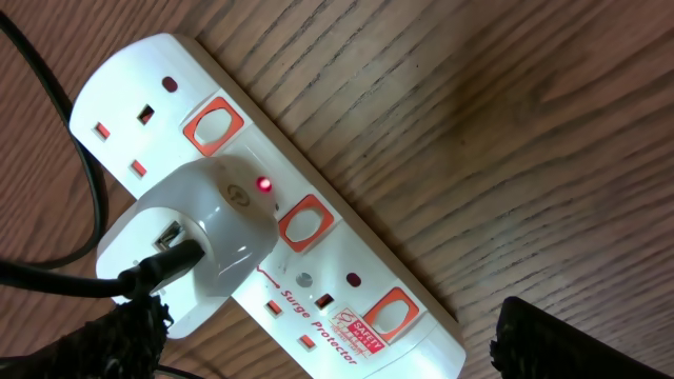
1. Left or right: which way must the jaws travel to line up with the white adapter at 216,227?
left
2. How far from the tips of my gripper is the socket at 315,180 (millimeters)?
approx. 66 millimeters
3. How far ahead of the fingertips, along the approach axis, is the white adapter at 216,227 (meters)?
approx. 0.024 meters
